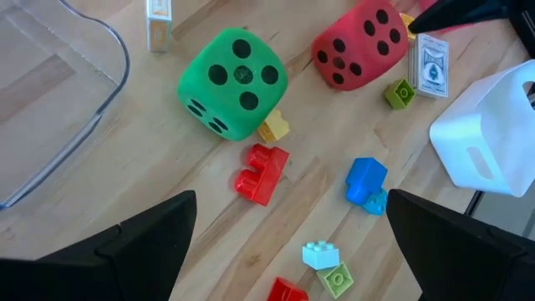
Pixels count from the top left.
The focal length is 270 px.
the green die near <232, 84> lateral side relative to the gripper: left
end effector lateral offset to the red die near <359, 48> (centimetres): 9 to the right
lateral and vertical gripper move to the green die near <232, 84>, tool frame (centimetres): 4 to the left, then 3 up
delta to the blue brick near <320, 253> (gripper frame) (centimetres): 5 to the right, then 16 down, then 15 forward
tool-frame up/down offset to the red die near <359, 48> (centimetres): 6 up
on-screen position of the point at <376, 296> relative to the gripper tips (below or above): below
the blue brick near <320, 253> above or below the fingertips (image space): below
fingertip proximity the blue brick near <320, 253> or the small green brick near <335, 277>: blue brick
